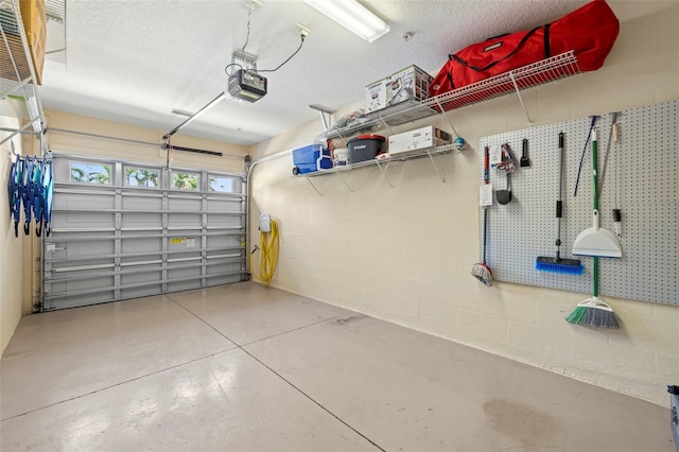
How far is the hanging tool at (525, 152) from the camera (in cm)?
230.3
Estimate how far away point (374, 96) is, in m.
2.792
